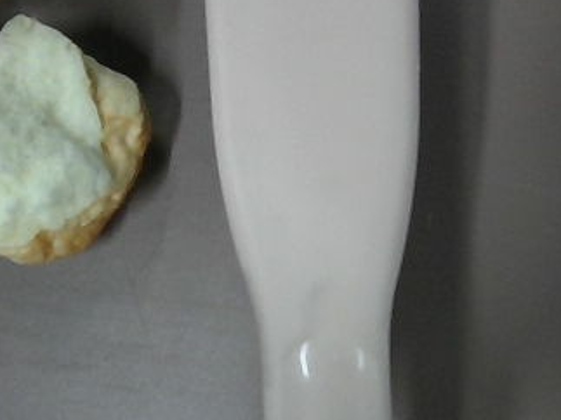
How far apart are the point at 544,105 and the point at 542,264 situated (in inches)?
1.61

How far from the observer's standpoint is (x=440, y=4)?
21.3cm

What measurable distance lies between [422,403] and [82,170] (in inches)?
4.15

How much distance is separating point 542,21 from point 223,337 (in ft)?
0.382

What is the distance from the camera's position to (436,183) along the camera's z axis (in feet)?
0.693

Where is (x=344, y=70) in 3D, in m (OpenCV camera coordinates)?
(0.011, -0.024, 0.141)

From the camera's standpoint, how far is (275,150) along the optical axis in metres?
0.143

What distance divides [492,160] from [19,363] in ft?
0.456

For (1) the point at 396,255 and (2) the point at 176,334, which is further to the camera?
(2) the point at 176,334

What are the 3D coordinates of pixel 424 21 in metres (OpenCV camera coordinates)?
(0.037, -0.049, 0.213)

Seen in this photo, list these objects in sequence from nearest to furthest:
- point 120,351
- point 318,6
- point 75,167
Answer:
point 318,6
point 75,167
point 120,351

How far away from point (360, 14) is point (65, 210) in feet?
0.306

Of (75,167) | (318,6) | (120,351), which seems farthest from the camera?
(120,351)

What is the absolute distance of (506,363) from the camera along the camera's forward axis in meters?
0.208

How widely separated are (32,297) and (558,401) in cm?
14.3

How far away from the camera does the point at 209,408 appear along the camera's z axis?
0.707 feet

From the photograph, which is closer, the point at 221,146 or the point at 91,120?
the point at 221,146

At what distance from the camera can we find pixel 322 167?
14.2 centimetres

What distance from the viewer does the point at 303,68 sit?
142mm

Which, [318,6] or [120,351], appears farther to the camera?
[120,351]

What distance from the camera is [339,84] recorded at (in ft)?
0.464

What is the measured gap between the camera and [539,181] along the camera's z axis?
209mm

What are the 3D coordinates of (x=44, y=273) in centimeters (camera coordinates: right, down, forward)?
(-6.5, 1.8, 22.2)
